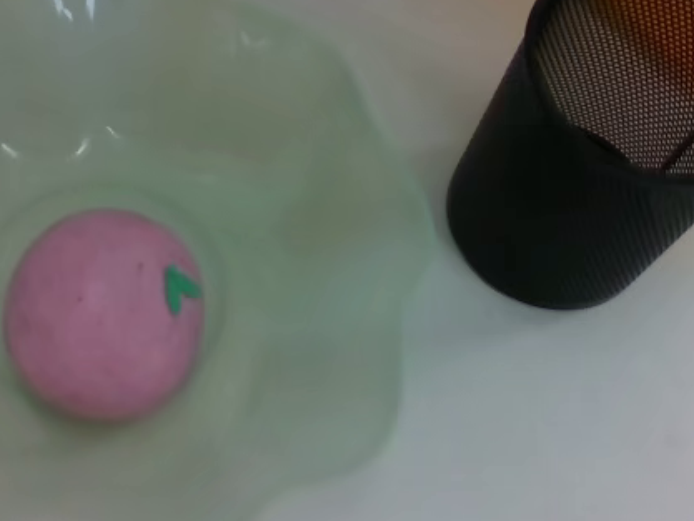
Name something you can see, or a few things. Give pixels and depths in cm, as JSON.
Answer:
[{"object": "pink peach", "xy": [104, 312], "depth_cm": 30.2}, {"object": "pale green fruit plate", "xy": [308, 152], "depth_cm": 36.9}]

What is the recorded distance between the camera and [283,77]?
0.368 metres

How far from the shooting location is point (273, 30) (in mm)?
365

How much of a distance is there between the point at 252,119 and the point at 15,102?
88mm

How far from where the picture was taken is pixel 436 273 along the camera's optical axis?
1.272 ft

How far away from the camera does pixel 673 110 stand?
1.231 ft

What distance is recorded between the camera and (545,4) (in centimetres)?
31.3

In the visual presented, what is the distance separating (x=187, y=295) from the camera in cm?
32.2

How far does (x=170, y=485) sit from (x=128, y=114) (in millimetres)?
142

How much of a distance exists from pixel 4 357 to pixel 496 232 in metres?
0.178

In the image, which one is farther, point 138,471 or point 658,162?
point 658,162

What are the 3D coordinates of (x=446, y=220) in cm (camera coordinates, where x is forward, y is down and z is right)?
(39.8, -1.6, 3.9)

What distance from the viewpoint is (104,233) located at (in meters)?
0.312

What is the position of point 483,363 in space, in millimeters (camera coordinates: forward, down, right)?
(376, 38, 49)

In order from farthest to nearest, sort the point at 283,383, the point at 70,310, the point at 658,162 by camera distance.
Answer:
the point at 658,162 → the point at 283,383 → the point at 70,310

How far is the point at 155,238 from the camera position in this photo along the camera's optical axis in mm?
322

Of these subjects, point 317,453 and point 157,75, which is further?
point 157,75

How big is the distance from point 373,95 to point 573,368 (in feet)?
0.440
